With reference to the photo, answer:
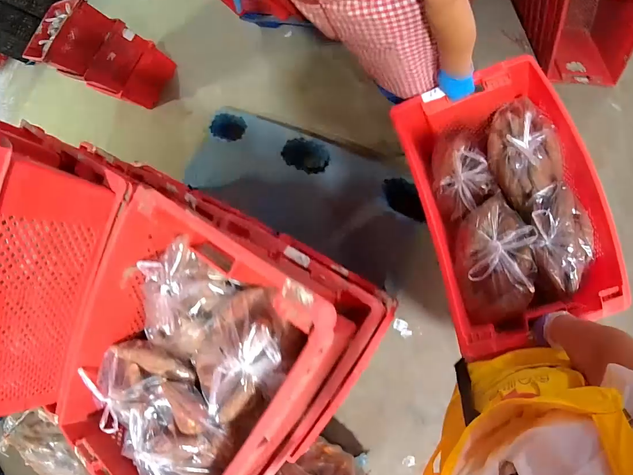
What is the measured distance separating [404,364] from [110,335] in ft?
3.83

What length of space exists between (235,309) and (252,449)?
232 mm

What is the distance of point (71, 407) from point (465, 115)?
126.0 centimetres

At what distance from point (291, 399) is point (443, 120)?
30.86 inches

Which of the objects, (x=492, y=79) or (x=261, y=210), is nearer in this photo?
(x=492, y=79)

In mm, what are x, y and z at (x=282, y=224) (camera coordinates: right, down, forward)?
(-138, -51, 1440)

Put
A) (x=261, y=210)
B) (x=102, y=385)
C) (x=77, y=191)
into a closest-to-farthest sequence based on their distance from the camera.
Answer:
(x=77, y=191), (x=102, y=385), (x=261, y=210)

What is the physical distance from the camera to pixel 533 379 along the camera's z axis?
0.37 meters

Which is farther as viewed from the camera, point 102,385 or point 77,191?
point 102,385

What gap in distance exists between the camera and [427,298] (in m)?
1.39

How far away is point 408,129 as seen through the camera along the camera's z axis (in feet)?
2.85

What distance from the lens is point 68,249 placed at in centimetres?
53.7

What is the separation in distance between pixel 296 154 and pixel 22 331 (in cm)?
130.2

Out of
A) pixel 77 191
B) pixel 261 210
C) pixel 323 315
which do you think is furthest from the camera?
pixel 261 210

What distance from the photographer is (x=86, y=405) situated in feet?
2.14

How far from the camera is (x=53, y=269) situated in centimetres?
51.5

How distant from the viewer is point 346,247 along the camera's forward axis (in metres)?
1.36

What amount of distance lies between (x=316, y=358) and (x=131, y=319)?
481mm

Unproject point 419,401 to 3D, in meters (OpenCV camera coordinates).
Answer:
(0.466, 0.697, 1.370)

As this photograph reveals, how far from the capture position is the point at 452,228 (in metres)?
0.89

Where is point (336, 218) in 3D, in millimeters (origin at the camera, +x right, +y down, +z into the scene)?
(78, -73, 1390)

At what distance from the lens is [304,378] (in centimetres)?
44.0
